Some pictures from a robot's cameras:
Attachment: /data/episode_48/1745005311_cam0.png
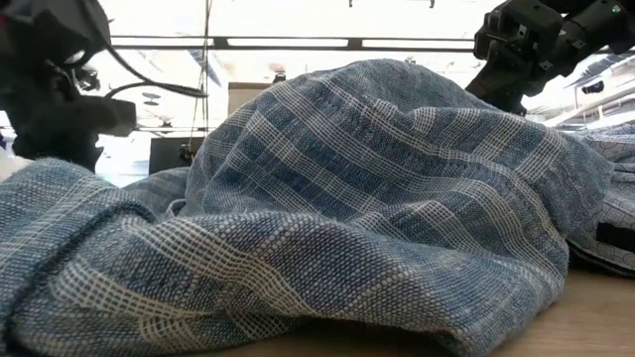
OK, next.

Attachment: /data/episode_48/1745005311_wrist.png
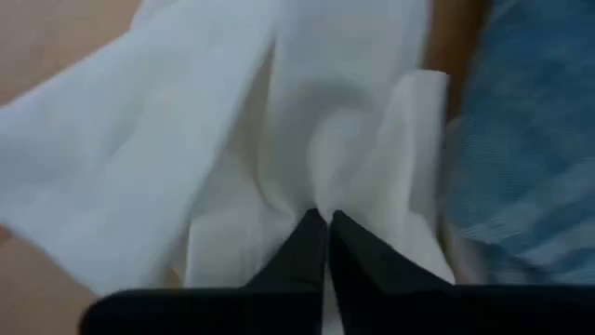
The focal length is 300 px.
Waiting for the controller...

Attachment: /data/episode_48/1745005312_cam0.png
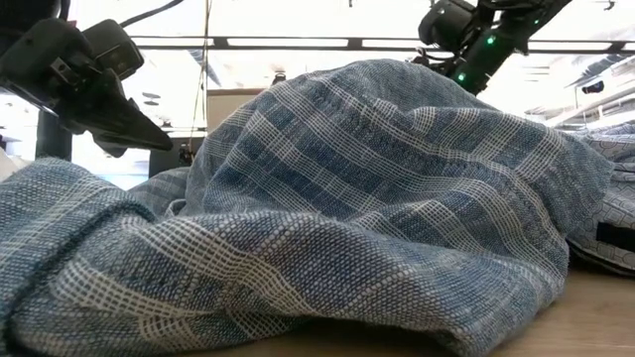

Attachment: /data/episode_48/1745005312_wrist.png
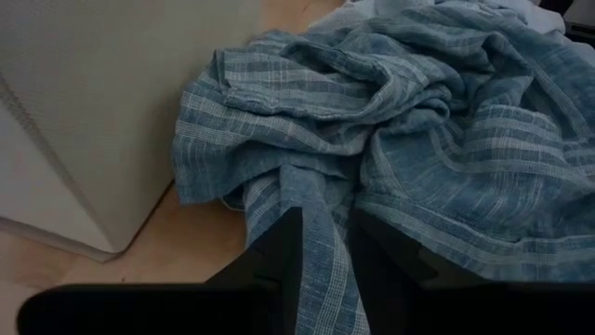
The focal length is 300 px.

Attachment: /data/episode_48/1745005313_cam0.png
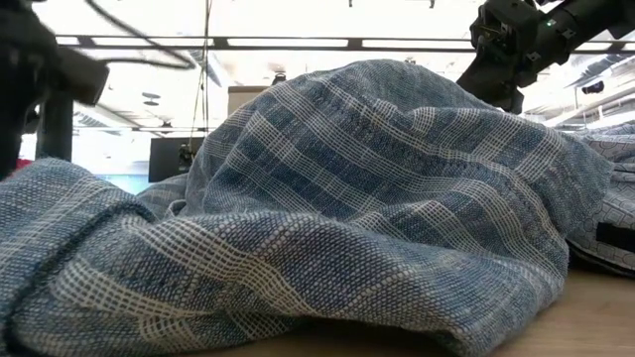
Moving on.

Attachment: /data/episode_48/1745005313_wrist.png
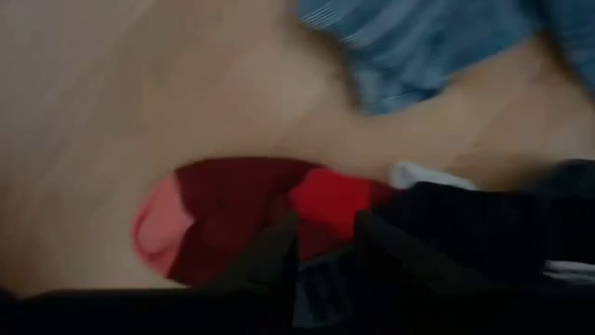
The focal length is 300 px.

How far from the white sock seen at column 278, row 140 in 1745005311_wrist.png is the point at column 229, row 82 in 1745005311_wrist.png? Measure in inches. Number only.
1.1
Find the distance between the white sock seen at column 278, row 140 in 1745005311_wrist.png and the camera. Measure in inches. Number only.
4.6
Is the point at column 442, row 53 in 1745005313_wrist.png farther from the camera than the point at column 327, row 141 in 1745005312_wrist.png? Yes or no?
no
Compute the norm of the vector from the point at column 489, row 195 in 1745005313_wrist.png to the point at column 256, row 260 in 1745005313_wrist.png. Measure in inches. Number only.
5.2
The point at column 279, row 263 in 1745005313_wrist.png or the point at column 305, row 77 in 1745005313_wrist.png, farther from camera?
point at column 305, row 77 in 1745005313_wrist.png
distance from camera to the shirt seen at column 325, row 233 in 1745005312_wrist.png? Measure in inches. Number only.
5.3
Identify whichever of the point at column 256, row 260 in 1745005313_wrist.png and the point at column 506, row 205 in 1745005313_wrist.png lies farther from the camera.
point at column 506, row 205 in 1745005313_wrist.png
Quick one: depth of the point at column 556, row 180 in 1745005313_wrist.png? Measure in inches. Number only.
6.8
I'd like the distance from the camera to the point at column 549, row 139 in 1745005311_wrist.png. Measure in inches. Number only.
3.7
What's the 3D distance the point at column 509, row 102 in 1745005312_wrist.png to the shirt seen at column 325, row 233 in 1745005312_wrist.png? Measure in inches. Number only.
7.4
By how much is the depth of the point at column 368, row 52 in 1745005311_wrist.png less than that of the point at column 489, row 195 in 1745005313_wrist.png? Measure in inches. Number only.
1.1
